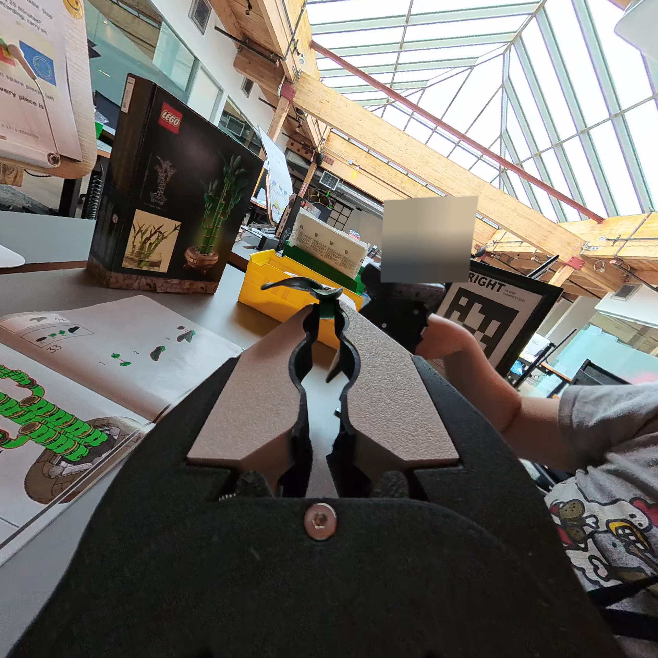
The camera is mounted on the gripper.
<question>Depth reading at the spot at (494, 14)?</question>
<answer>about 4.676 m</answer>
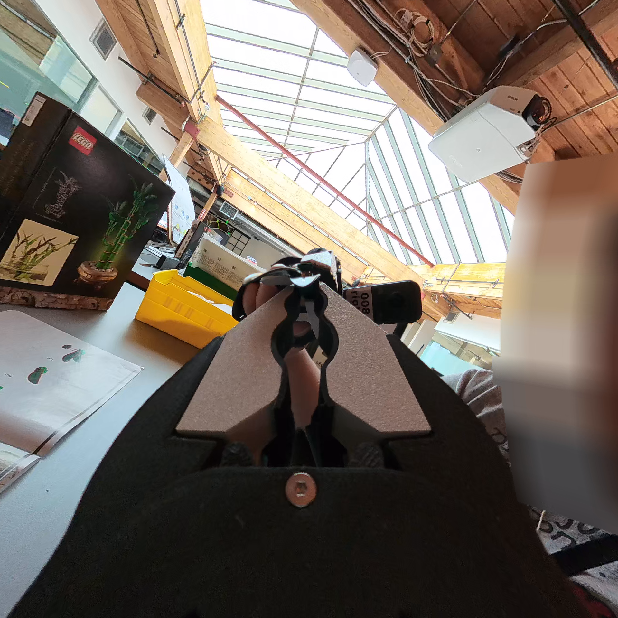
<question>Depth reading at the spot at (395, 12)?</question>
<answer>about 2.035 m</answer>
